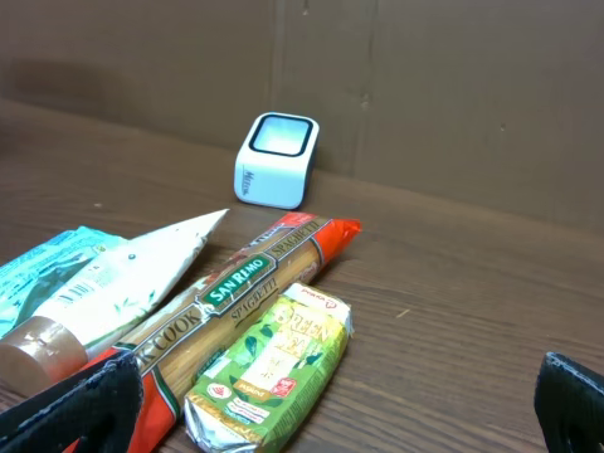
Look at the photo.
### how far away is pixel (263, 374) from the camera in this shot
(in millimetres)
approx. 268 mm

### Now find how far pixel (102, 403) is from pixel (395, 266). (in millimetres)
approx. 373 mm

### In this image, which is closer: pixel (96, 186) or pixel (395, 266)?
pixel (395, 266)

